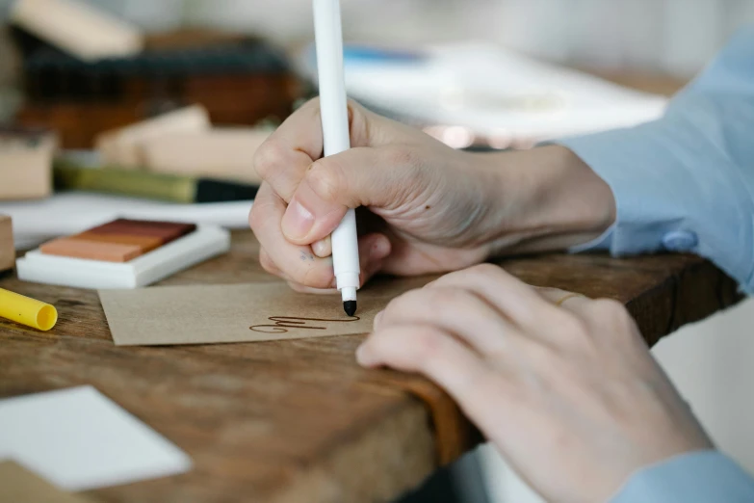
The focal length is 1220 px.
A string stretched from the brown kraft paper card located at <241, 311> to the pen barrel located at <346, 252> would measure 5 cm.
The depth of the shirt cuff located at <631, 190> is 56 cm.
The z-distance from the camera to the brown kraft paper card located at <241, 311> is 48 cm.
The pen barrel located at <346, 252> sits 48 cm from the camera.
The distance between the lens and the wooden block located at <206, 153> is 69 cm.
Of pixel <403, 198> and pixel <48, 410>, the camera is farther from pixel <403, 198>.
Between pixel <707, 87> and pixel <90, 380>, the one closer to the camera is pixel <90, 380>.
